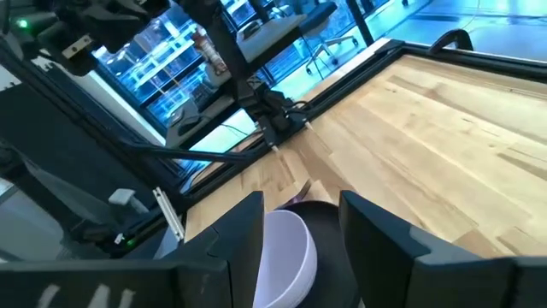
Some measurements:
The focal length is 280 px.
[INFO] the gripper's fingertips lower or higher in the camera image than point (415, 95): lower
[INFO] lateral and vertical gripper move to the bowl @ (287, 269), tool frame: right 0.2 centimeters, then down 24.8 centimeters
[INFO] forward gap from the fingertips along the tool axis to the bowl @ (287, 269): 22.7 centimeters
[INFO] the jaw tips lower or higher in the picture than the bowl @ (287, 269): higher
